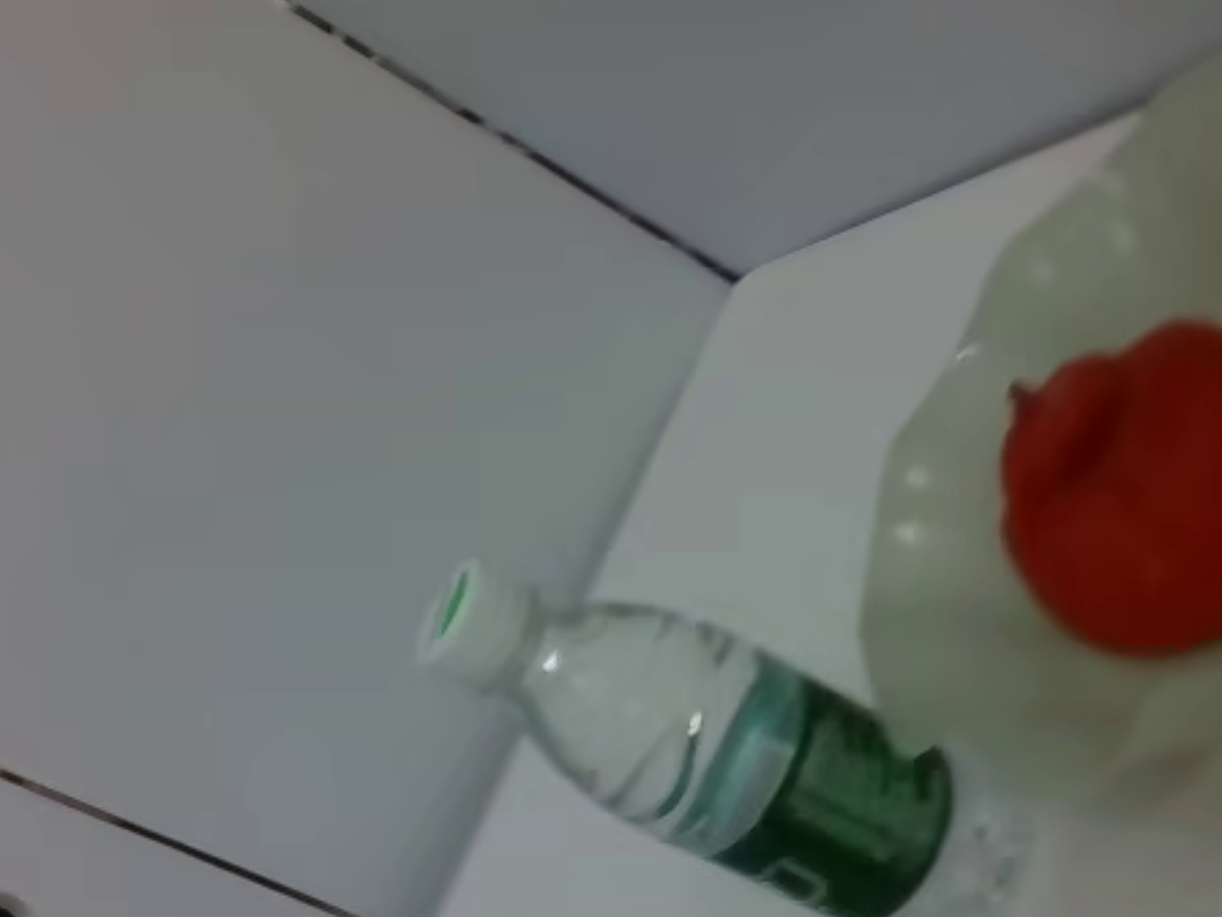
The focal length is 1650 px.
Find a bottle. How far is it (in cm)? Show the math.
Position in the image: (683, 730)
Edges: (441, 598), (999, 903)
Size in pixels = √((999 − 441)² + (903 − 598)²) = 636 px
Real size ≈ 17.7 cm
Distance = focal length × real size / size in pixels = 1650 × 17.7 / 636 = 45.9 cm
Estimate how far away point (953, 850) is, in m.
0.455
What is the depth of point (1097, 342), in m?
0.500
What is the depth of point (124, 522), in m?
0.818
